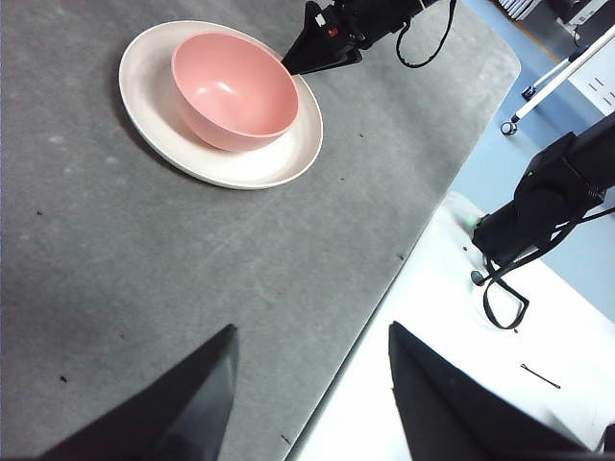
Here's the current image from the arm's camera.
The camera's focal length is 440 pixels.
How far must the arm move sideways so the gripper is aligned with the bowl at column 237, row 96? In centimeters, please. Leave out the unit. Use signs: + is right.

-8.1

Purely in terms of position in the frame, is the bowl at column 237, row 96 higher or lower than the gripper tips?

Higher.

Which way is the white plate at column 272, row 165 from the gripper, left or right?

left

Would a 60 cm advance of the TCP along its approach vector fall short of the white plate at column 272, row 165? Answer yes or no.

No.

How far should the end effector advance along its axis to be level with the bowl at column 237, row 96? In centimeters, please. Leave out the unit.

37.1

